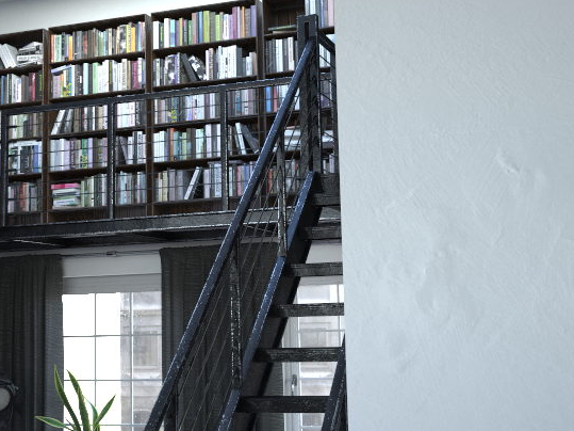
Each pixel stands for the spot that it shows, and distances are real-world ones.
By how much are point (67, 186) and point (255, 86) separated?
6.48ft

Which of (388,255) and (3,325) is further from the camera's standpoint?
(3,325)

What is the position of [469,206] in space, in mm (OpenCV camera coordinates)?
(359, -18, 1858)

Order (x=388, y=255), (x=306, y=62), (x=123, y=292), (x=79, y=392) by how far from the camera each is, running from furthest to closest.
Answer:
(x=123, y=292)
(x=79, y=392)
(x=306, y=62)
(x=388, y=255)

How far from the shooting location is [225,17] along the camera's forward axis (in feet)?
22.7

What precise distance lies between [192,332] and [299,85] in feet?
6.30

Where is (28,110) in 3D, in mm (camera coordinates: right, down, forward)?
(-1815, -737, 6622)

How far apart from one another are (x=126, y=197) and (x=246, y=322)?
1310mm

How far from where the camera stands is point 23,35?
24.8 feet

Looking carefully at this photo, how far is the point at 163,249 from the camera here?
7099 mm

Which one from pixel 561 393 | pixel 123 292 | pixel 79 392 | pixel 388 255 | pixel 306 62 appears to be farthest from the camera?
pixel 123 292

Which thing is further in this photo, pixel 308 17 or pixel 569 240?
pixel 308 17

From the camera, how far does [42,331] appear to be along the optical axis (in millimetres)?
7354

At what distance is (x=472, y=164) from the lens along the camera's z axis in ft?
6.11

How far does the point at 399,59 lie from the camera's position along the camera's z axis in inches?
76.1

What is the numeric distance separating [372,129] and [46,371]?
5963 mm

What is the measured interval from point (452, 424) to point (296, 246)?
8.16 feet

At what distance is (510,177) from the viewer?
184 cm

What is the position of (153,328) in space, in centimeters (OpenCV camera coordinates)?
(-103, 87, 733)

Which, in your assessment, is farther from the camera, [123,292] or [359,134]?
[123,292]

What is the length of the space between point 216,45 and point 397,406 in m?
5.42

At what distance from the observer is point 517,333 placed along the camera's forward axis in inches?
71.0

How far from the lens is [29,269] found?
746 centimetres
